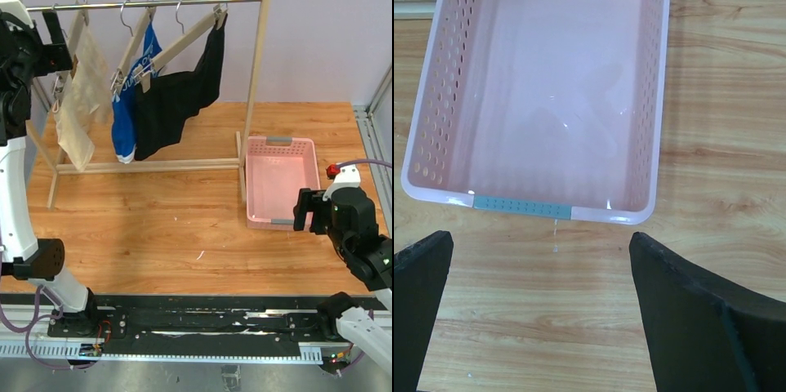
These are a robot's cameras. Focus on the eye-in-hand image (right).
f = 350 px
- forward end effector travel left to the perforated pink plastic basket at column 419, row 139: 0.151 m
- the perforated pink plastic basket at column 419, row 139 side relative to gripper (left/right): left
